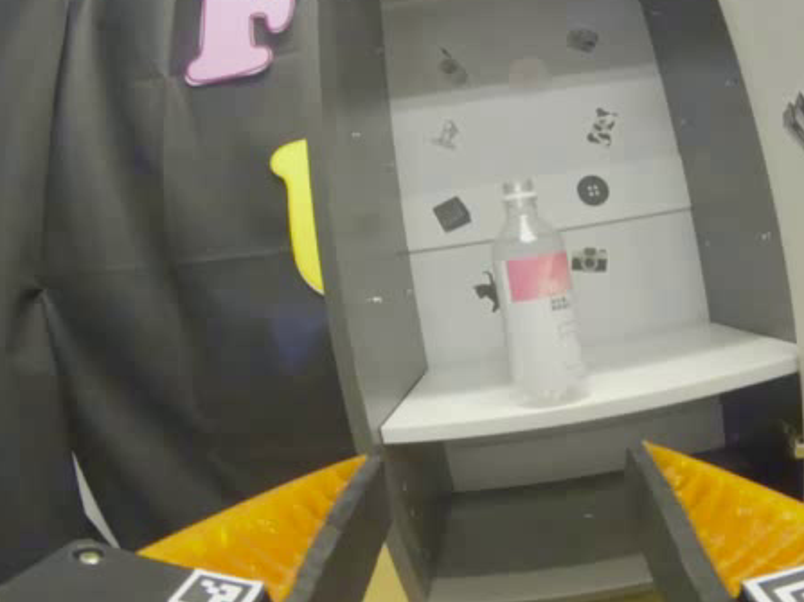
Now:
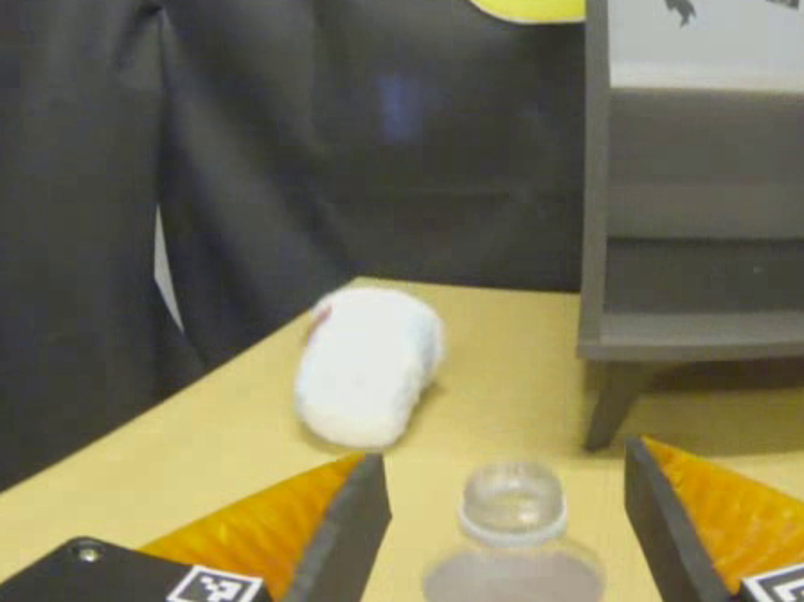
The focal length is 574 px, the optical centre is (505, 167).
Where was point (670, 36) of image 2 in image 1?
[482, 326]
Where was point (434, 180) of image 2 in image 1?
[312, 446]
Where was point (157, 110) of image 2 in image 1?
[56, 387]
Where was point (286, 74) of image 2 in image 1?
[162, 354]
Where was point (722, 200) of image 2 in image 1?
[560, 462]
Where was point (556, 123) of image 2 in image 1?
hidden
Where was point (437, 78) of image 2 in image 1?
[295, 356]
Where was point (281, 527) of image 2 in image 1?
on the gripper
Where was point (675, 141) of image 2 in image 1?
hidden
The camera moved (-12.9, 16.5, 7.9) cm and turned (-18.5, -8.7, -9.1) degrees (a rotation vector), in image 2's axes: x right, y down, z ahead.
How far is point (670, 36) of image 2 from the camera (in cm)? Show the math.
Same point in image 1: (482, 326)
Lens distortion: too large to triangulate
Depth by eye ~ 63.8 cm
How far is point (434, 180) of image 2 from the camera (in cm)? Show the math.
Same point in image 1: (312, 446)
Lens distortion: too large to triangulate
Depth by eye ~ 90.2 cm
